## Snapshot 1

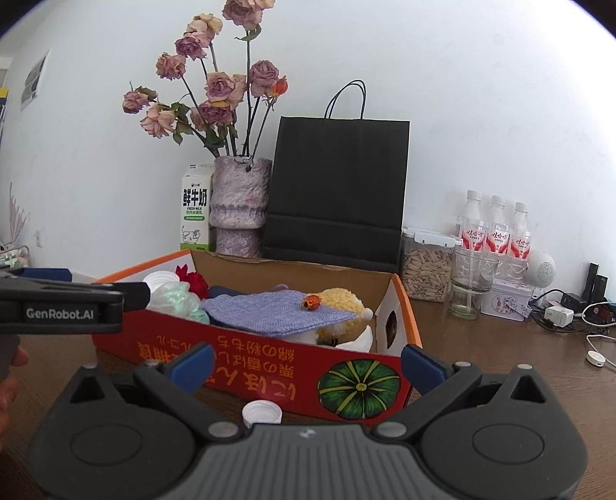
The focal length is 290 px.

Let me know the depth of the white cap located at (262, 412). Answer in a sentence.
The depth is 19.8 cm.
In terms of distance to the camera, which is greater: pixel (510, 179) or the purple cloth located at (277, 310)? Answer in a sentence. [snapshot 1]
It's pixel (510, 179).
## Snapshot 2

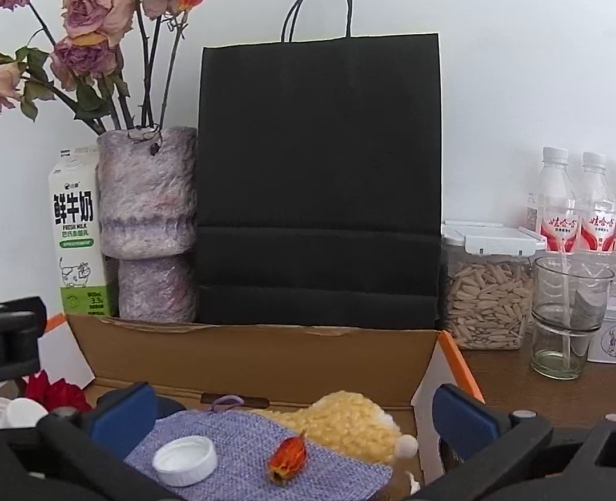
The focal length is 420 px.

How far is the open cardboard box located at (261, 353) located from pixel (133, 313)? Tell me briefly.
Roughly 23.6 cm in a straight line.
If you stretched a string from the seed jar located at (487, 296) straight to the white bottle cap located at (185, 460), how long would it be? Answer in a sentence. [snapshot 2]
They're about 34.4 cm apart.
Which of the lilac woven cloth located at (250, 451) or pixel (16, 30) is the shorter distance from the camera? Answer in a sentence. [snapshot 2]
The lilac woven cloth located at (250, 451) is the nearer one.
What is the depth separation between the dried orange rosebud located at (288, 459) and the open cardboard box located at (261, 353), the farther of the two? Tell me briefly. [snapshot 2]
Looks like 16.2 cm.
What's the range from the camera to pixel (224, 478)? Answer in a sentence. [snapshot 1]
I'd say 4.0 cm.
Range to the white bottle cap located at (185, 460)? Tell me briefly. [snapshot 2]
Estimated at 16.5 cm.
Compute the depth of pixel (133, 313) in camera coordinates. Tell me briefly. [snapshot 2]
Maybe 47.8 cm.
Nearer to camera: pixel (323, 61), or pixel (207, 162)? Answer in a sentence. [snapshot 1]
Pixel (323, 61) is closest.
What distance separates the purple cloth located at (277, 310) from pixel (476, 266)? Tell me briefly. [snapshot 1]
Approximately 36.9 cm.
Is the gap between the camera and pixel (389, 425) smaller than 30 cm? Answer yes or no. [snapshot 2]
yes
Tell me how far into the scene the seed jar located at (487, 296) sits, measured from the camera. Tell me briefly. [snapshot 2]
40.8 cm.
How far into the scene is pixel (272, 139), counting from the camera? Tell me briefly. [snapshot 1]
Maybe 60.4 cm.
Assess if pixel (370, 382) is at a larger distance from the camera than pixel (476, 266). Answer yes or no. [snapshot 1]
no
